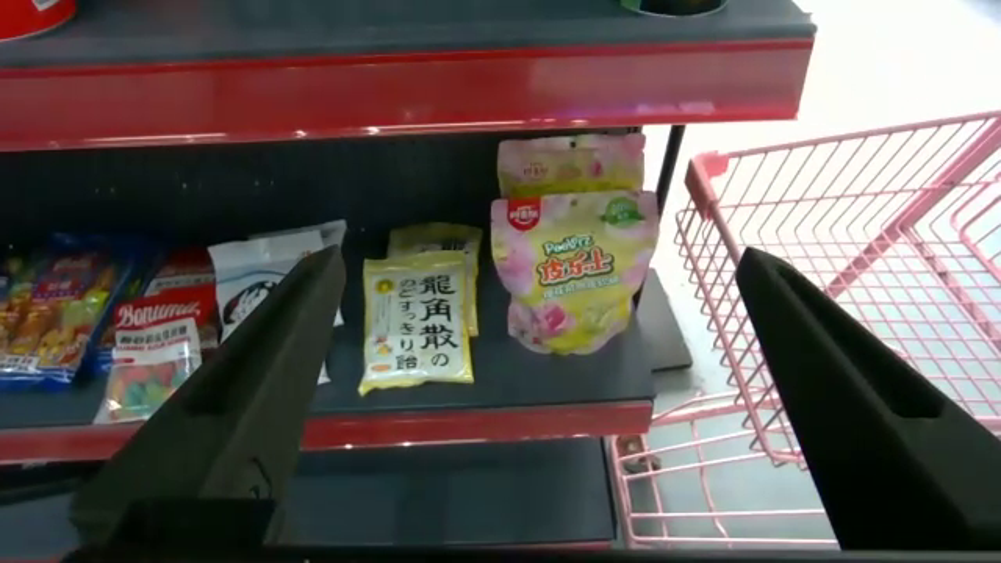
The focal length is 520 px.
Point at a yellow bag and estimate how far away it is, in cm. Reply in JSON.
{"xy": [418, 319], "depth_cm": 62.4}
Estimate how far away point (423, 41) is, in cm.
25.5
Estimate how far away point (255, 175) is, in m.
0.673
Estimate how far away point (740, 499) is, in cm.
99.5
